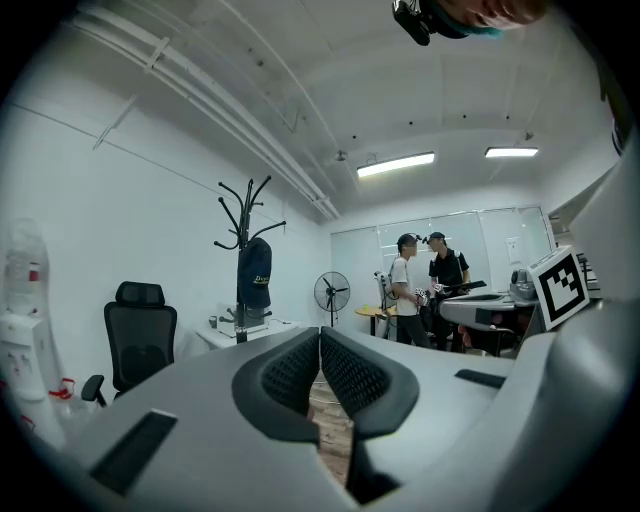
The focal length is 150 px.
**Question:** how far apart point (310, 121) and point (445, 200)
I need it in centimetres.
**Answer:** 344.2

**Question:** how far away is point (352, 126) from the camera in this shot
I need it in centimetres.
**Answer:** 242.2

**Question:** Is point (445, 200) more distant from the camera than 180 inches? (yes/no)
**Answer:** no

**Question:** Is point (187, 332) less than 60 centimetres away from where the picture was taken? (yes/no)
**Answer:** no

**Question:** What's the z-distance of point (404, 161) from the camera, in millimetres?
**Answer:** 2137

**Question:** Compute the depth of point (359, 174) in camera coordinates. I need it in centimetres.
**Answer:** 254.3

